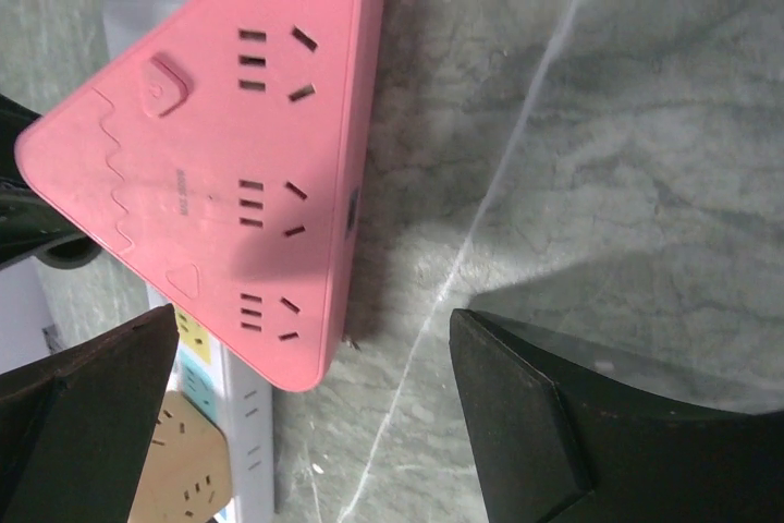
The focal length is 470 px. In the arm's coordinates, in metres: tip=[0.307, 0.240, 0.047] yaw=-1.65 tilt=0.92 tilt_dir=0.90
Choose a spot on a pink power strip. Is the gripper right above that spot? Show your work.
Pink power strip: pixel (194, 158)
Where the gripper would land: (390, 284)
Offset right in the picture ≈ -0.037 m
Offset up in the picture ≈ 0.047 m
Picture right, in the arm's axes = (cos(yaw), sin(yaw)) = (cos(-1.65), sin(-1.65)) = (-0.079, -0.997)
Picture up, in the arm's axes = (-sin(yaw), cos(yaw)) = (0.997, -0.079)
Move = offset right · picture right + offset up · picture up = -0.037 · (-0.079, -0.997) + 0.047 · (0.997, -0.079) = (0.050, 0.033) m
New position = tip + move = (0.307, 0.240) + (0.050, 0.033) = (0.357, 0.273) m
Distance to move = √(0.050² + 0.033²) = 0.060 m
Lined up (within 0.02 m)? 0.060 ≥ 0.02, so no
